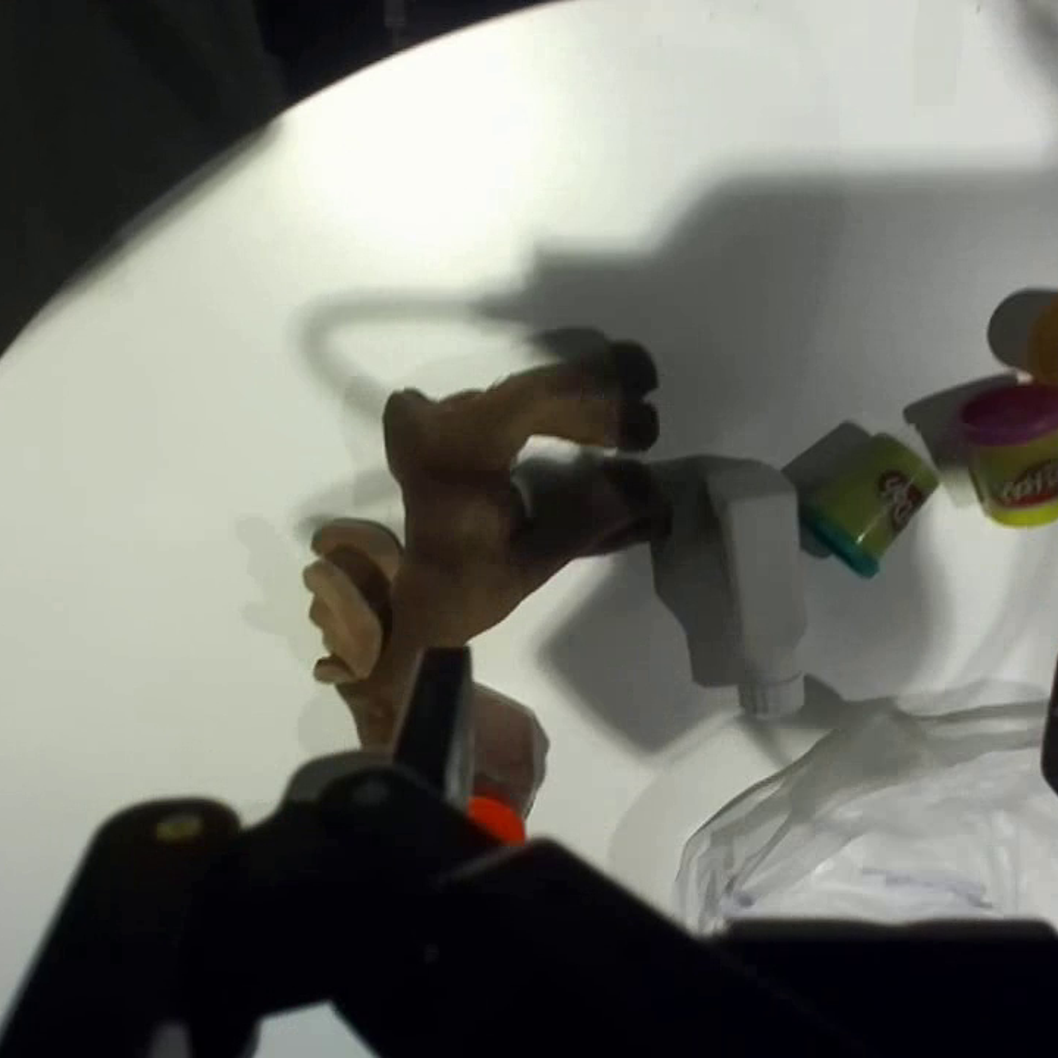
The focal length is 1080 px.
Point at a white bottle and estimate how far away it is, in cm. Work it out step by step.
Position in the image: (750, 490)
Edge pixels: (746, 462), (787, 715)
Size in the image = sqrt((787 - 746)^2 + (715 - 462)^2) = 256 px
True size ≈ 12.3 cm
Distance from the camera = focal length * true size / size in the image = 1080 * 12.3 / 256 = 51.9 cm
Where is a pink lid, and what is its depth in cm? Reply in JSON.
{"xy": [1017, 413], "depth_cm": 47.3}
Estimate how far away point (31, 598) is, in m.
0.532
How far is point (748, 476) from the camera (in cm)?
50.0
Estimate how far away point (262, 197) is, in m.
0.477
